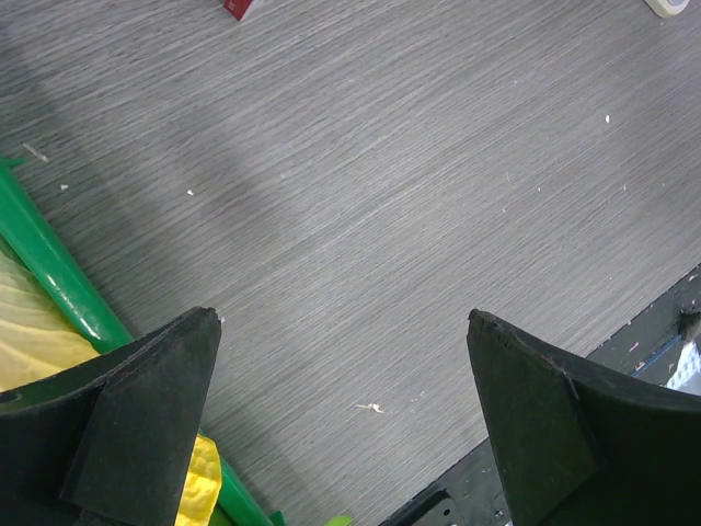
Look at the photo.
what depth is point 550,271 at
Measure in inches. Leave out the unit.
Answer: 13.4
Estimate the camera's range to point 323,42. Measure in inches. Leave out the unit.
Answer: 9.0
Tell me the distance between the camera and point 25,38. Measure in inches. Leave out the unit.
Answer: 7.1
